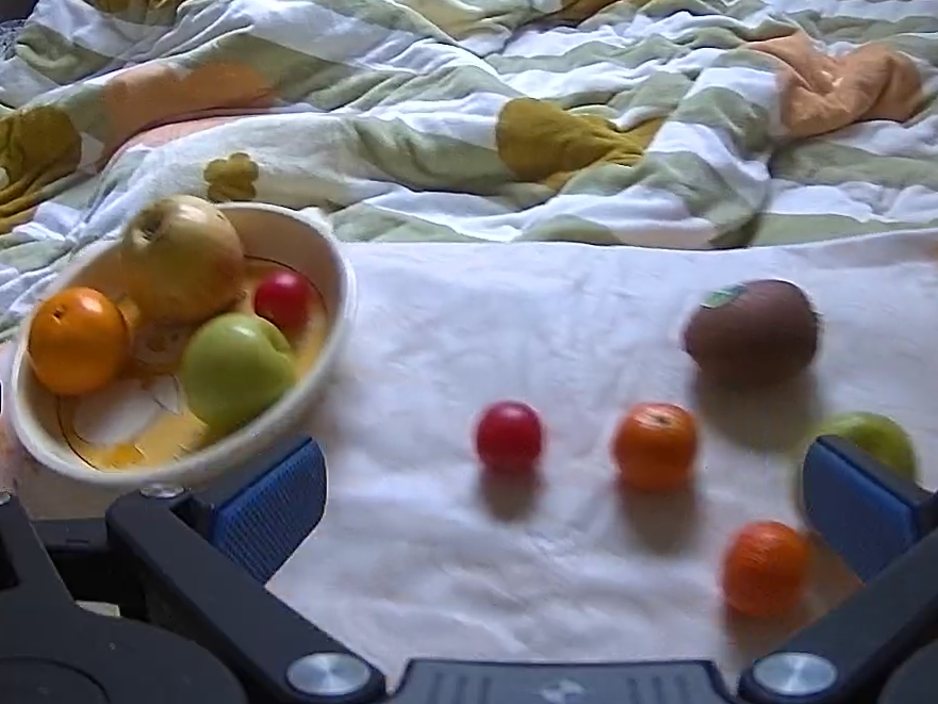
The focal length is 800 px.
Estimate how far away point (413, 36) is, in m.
1.000
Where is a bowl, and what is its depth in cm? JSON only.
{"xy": [71, 459], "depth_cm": 31.4}
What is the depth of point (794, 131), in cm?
84.5
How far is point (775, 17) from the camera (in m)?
1.006
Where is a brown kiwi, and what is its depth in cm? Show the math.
Location: (752, 334)
Opposite edges: (687, 353), (817, 317)
Size in the image = √((817 − 687)² + (353 − 317)²) = 135 px
Actual size ≈ 6.1 cm
Distance from the camera = focal length × actual size / size in the image = 800 × 6.1 / 135 = 36.1 cm
